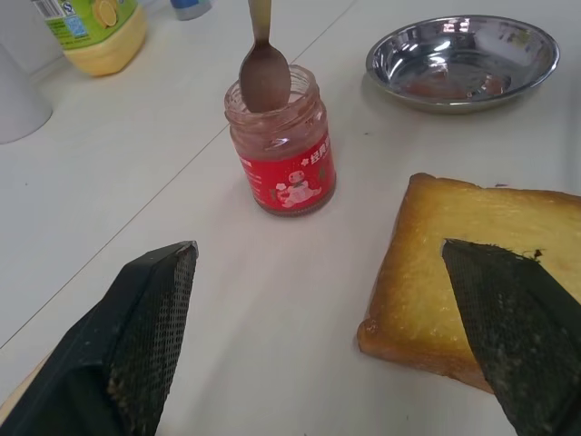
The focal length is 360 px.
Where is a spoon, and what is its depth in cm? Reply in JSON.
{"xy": [264, 77], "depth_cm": 18.1}
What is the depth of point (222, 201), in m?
0.265
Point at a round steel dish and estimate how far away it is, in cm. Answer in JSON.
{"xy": [462, 58], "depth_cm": 31.0}
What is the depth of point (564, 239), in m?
0.164
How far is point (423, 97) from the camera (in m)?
0.267
